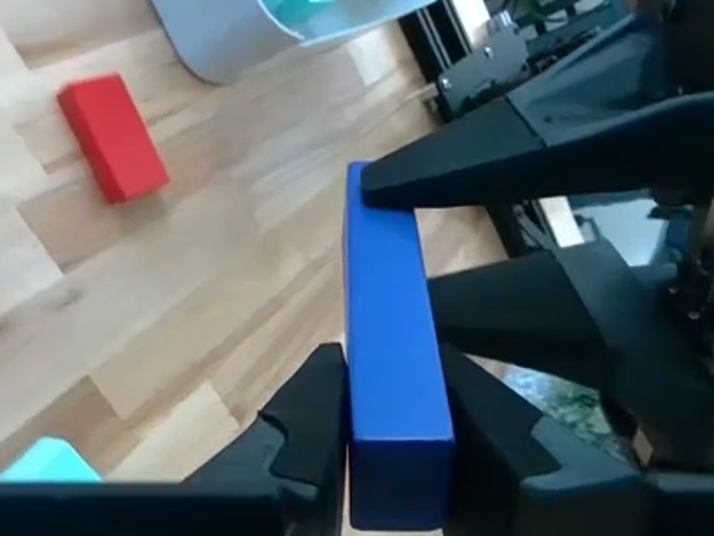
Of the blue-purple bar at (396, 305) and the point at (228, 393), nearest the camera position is the blue-purple bar at (396, 305).
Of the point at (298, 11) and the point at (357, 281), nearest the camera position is the point at (357, 281).
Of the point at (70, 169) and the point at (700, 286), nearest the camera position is the point at (700, 286).
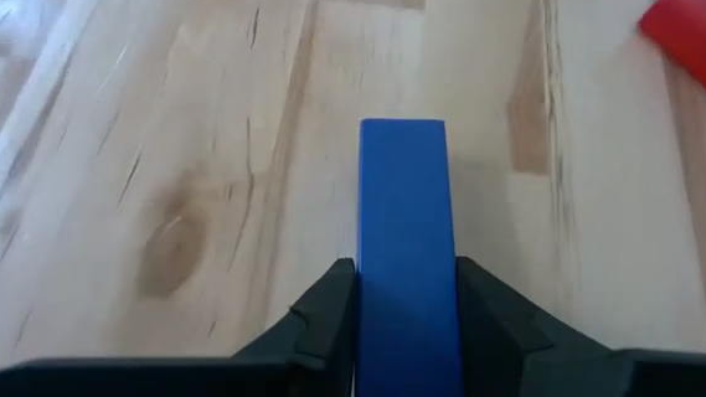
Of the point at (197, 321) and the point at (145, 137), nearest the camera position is the point at (197, 321).
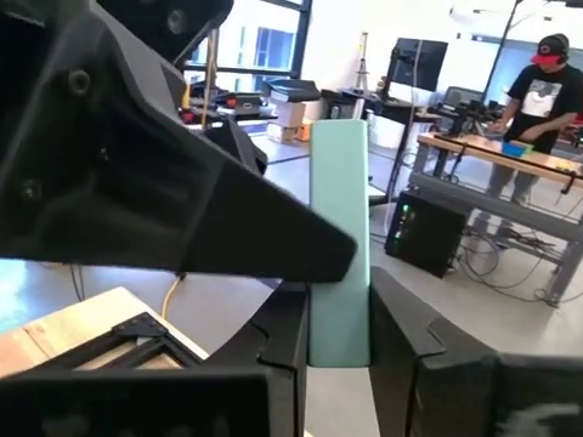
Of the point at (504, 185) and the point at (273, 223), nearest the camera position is the point at (273, 223).
